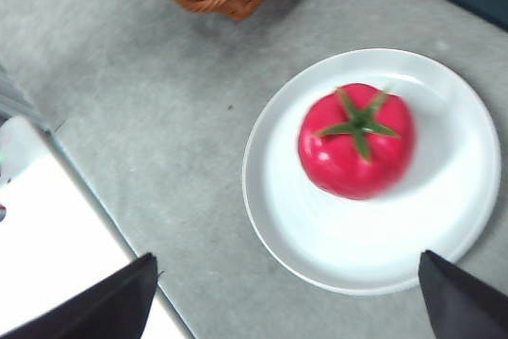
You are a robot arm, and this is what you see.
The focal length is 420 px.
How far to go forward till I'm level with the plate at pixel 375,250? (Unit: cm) 15.3
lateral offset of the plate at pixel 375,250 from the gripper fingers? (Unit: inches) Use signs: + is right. 2.4
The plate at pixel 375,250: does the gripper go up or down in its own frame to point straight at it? down
